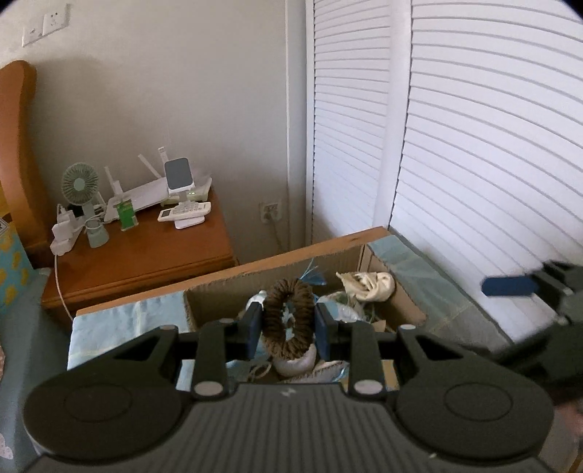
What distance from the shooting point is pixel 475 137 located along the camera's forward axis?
0.922 ft

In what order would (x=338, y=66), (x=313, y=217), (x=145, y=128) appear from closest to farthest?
(x=338, y=66)
(x=145, y=128)
(x=313, y=217)

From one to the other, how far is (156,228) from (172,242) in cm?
8.7

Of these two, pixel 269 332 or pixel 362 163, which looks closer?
pixel 269 332

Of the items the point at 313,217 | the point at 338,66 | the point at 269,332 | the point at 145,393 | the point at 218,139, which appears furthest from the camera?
the point at 313,217

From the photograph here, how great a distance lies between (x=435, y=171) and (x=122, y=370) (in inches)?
17.57

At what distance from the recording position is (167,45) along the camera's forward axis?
1.839 feet

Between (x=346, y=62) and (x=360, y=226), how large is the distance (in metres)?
0.426

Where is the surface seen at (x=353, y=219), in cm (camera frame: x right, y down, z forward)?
(17.6, -6.8, 71.9)

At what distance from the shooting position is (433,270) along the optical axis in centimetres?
39.1

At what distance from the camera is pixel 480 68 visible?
0.745ft

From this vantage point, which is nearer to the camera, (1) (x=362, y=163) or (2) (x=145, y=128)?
(1) (x=362, y=163)

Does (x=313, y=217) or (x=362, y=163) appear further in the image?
(x=313, y=217)

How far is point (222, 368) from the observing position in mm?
69

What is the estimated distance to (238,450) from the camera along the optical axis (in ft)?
0.131

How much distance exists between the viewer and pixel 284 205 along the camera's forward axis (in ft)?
3.328

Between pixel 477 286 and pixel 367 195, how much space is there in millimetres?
355

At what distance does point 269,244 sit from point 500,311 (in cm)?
88.3

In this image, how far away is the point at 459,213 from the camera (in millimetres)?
347

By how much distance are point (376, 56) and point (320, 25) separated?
0.928 feet

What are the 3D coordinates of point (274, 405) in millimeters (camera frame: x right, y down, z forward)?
(-3, 36, 54)

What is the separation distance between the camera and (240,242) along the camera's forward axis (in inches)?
40.56

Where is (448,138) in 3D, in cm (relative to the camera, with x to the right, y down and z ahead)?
(23.6, -15.8, 32.8)
